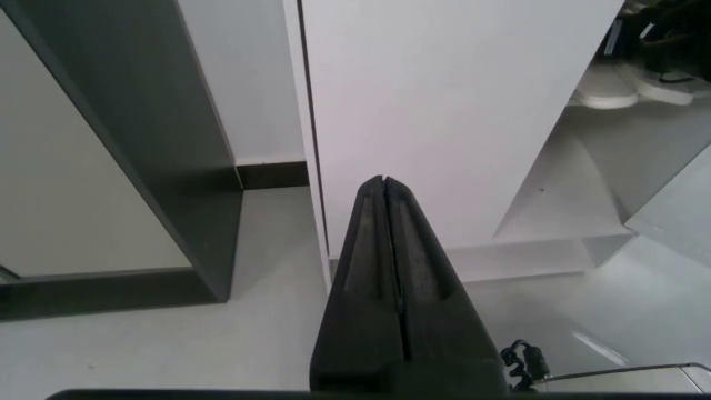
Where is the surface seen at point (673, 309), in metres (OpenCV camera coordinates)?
(0.567, 0.186, 0.638)

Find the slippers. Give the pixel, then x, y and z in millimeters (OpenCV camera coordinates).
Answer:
[638,86], at (325, -136, 412)

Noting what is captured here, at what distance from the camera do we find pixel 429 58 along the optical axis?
0.30m

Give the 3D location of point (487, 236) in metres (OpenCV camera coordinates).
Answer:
(0.196, 0.046, 0.536)

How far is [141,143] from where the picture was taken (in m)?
0.38

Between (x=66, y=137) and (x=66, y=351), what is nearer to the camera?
(x=66, y=137)

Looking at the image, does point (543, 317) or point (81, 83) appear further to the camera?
point (543, 317)

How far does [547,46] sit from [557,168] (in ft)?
1.29

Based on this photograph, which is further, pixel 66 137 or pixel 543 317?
pixel 543 317

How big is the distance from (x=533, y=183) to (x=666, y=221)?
18.4 centimetres

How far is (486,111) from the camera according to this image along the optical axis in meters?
0.35

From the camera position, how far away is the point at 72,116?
1.015 feet

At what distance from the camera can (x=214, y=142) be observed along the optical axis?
2.020ft

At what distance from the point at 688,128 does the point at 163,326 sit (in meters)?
0.82

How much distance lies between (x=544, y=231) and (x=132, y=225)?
57.6 centimetres

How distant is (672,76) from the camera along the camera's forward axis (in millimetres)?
417

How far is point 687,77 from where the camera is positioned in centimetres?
41.5

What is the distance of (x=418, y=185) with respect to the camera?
42.5 cm
